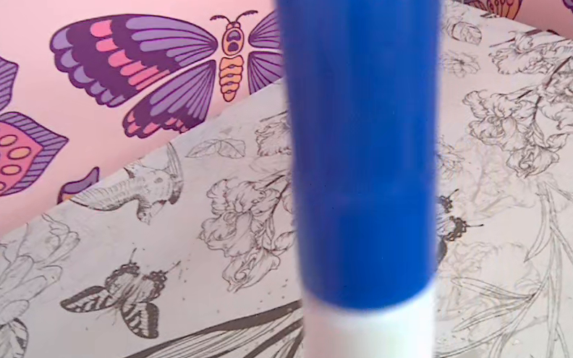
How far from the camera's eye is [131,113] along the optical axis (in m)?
0.564

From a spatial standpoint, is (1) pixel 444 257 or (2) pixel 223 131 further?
(2) pixel 223 131

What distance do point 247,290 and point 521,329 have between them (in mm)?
217

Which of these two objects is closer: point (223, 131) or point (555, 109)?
point (555, 109)

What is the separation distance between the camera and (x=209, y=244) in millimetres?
467

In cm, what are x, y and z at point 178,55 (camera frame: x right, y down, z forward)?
(-11.6, -13.1, 56.3)

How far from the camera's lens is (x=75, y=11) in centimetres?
48.9

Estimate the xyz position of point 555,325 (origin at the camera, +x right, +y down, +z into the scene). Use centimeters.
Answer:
(19.9, 10.1, 34.2)

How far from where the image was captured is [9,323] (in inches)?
17.75

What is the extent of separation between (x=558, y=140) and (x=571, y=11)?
0.872 feet

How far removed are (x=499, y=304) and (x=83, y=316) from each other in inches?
13.08

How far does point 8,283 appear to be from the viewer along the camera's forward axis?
0.482m

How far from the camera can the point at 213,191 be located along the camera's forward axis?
51.6 centimetres

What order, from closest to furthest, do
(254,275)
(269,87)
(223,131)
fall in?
(254,275)
(223,131)
(269,87)

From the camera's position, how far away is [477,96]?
54.3 cm

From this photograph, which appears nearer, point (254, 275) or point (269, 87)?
point (254, 275)

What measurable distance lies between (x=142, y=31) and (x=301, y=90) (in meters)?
0.531

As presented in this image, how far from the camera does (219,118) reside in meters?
0.604

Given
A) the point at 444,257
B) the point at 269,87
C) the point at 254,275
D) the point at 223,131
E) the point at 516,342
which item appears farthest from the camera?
the point at 269,87

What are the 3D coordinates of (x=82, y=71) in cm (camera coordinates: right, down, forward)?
(-19.6, -10.2, 51.6)

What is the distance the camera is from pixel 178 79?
0.576 m

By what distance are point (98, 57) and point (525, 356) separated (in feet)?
1.515

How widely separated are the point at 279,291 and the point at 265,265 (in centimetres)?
3.0
